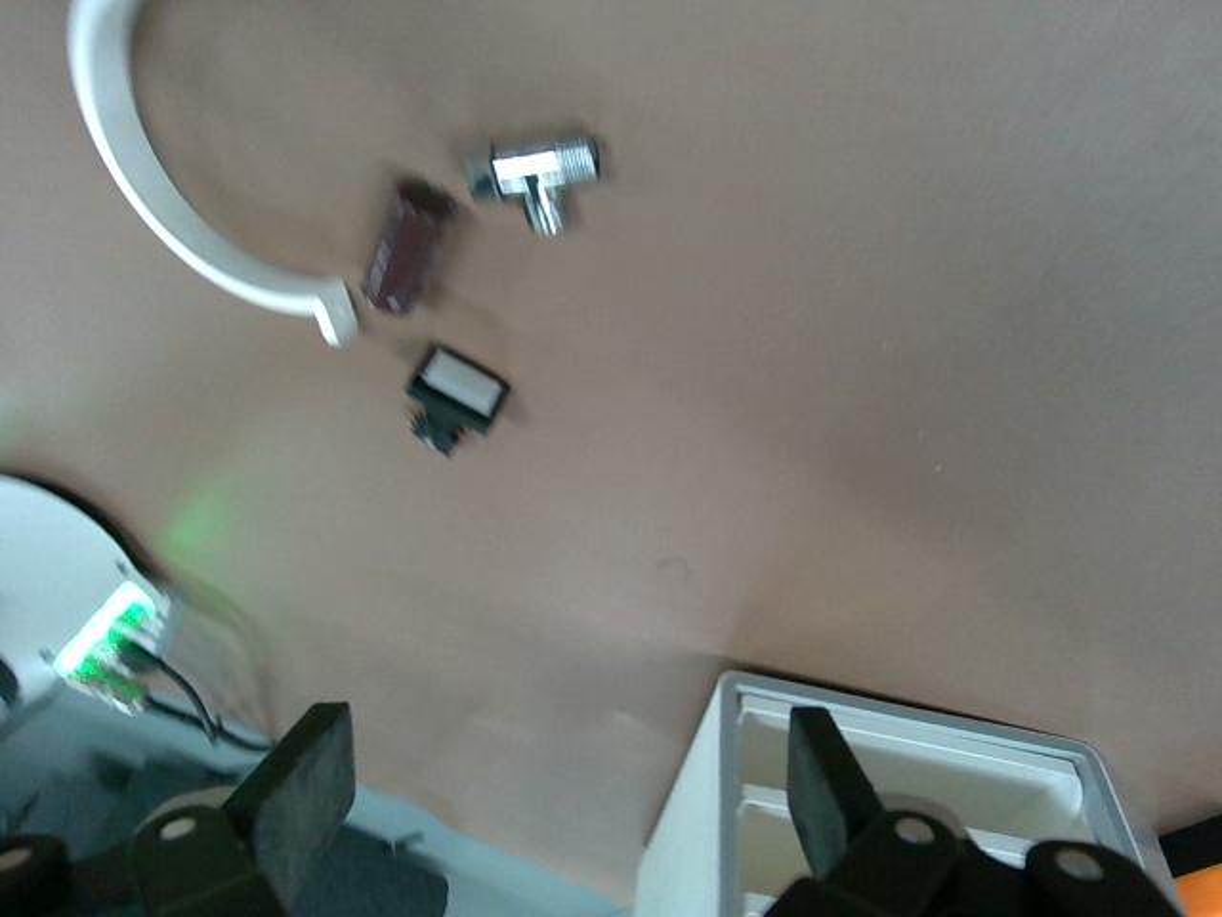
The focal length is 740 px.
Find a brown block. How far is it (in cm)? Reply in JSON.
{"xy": [400, 249], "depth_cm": 34.8}
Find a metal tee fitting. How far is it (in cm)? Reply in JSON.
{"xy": [539, 176], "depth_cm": 32.1}
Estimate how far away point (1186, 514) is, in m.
0.402
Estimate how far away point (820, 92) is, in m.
0.301
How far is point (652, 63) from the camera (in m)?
0.304
